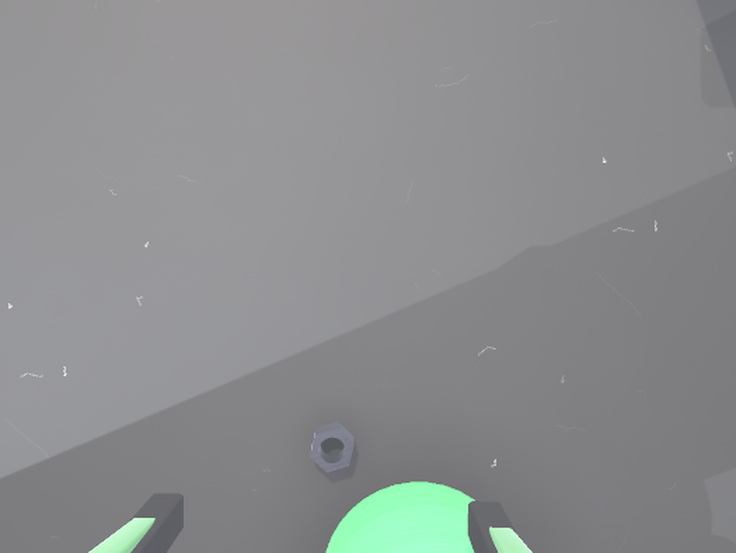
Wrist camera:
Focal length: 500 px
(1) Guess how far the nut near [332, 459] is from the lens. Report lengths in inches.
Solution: approximately 8.0 inches
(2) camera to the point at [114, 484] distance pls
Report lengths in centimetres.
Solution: approximately 20.3 centimetres
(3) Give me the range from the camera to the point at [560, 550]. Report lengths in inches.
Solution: approximately 8.4 inches
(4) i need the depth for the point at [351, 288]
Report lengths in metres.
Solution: approximately 0.206 metres
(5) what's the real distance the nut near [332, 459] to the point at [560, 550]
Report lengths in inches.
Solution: approximately 4.1 inches
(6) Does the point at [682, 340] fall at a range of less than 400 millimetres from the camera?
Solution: yes
